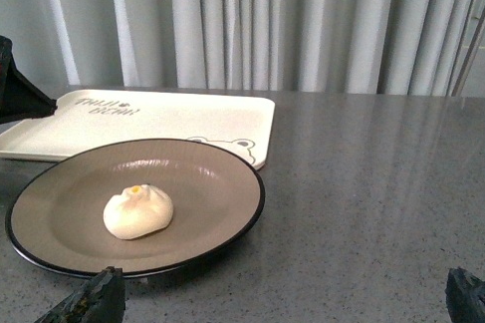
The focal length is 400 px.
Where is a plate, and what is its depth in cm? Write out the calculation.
Pixel: (56, 227)
Endpoints: (7, 228), (263, 189)
Span in the image = √((263 − 7)² + (228 − 189)²) = 259 px
True span ≈ 21.4 cm
Depth = focal length × true span ÷ span in the image = 400 × 21.4 ÷ 259 = 33.1 cm
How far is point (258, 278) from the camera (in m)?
0.332
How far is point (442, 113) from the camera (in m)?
0.678
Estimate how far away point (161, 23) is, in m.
0.752
